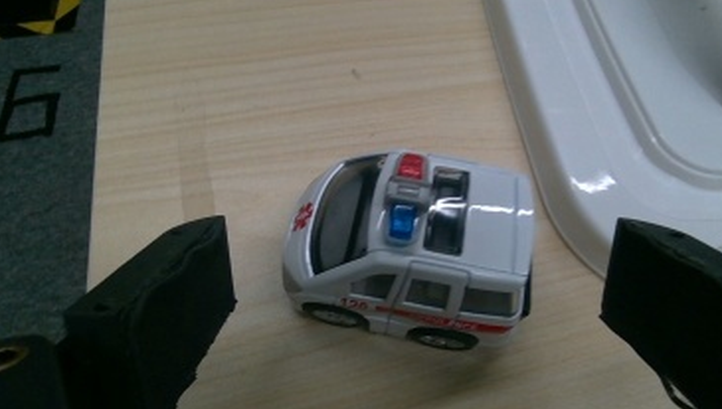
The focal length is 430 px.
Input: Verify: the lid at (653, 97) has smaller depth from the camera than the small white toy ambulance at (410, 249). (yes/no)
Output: No.
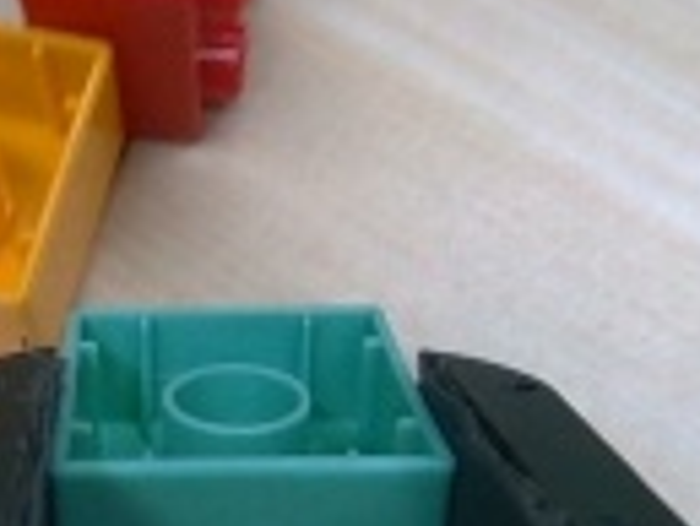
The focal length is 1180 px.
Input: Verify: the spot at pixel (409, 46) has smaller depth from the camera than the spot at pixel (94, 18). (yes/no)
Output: No.
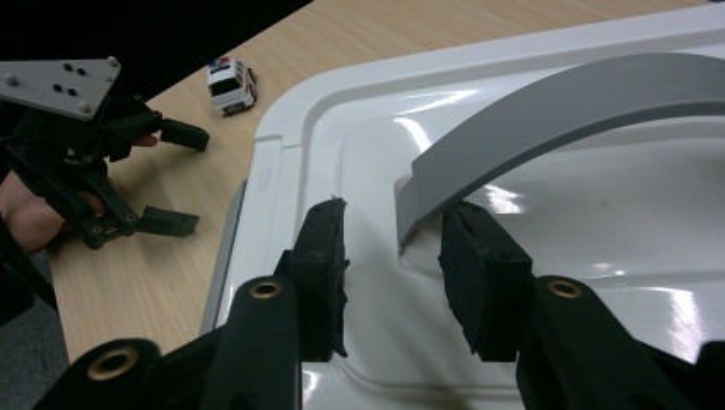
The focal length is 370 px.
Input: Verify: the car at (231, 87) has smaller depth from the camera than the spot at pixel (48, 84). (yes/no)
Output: No.
